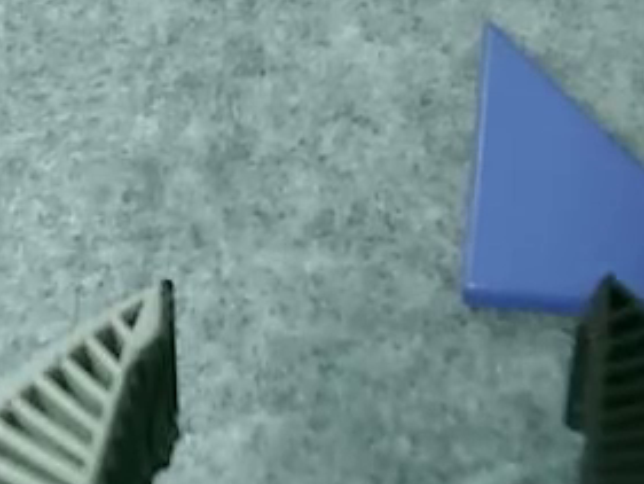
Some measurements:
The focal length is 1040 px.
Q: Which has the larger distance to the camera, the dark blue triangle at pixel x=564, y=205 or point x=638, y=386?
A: dark blue triangle at pixel x=564, y=205
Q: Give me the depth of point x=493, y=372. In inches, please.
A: 6
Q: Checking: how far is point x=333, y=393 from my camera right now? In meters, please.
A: 0.15
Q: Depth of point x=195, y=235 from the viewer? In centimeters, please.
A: 16
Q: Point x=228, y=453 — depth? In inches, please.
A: 6
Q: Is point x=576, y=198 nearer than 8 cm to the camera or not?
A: No.
